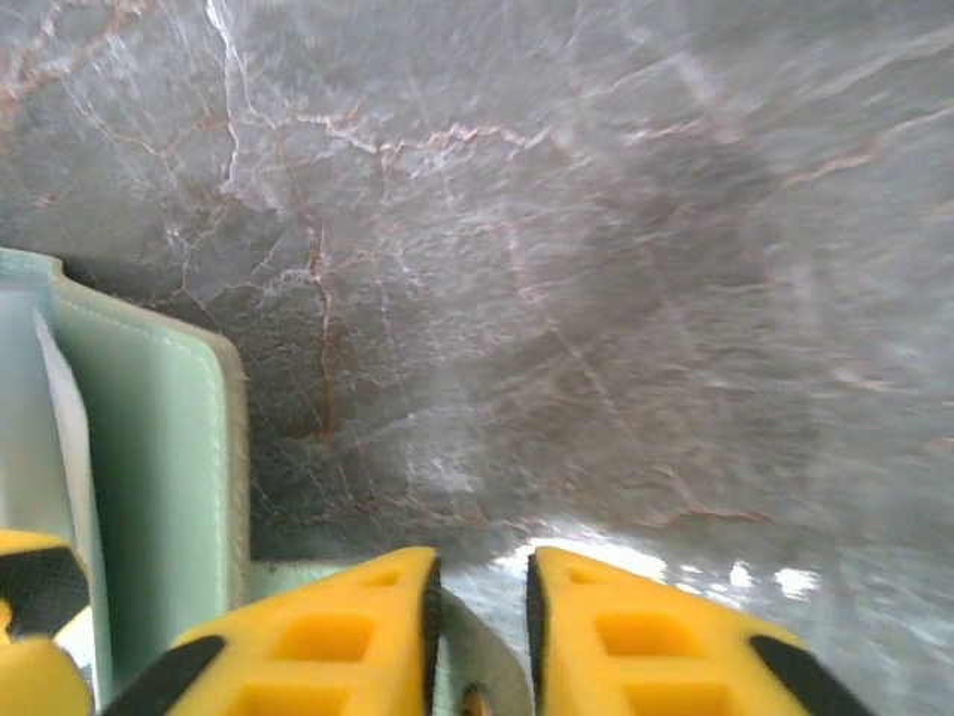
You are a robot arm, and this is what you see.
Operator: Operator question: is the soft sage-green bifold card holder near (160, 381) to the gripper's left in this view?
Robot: yes
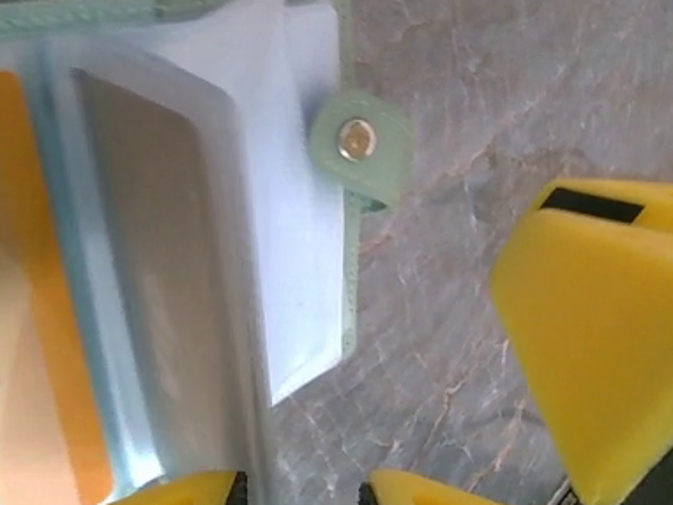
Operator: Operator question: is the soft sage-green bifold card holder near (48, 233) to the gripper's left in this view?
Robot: yes
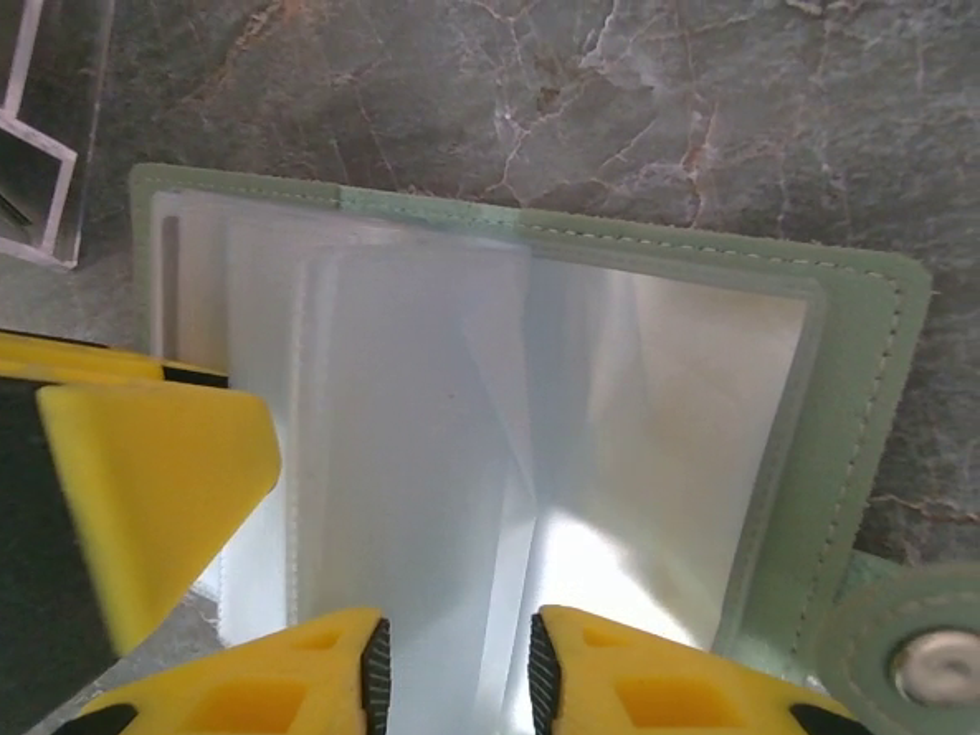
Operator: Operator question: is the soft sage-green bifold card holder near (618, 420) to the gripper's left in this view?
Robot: no
